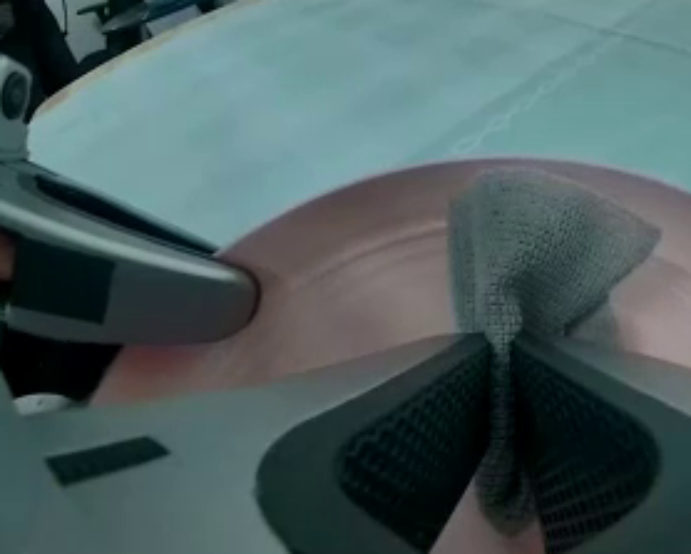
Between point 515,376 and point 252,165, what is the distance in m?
0.206

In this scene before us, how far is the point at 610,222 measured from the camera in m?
0.098

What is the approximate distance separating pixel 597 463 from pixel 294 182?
19.9 cm

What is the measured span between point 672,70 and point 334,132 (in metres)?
0.252

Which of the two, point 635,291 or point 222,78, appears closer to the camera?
point 635,291

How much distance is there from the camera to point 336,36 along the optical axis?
34.7cm

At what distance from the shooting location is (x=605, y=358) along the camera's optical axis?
0.081 m

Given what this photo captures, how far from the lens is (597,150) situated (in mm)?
160

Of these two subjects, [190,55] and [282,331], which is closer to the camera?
[282,331]

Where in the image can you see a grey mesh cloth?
(540, 232)

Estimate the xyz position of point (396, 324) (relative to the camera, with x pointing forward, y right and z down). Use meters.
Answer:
(0.147, 0.018, 0.018)

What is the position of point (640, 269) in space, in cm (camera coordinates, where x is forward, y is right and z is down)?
(10.9, 10.2, 0.4)

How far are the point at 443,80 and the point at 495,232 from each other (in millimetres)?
188

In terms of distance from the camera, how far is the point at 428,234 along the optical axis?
15.1 cm

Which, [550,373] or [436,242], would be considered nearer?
[550,373]

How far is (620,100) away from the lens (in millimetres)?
172

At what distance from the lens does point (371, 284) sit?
155 mm

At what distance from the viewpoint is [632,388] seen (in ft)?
0.216
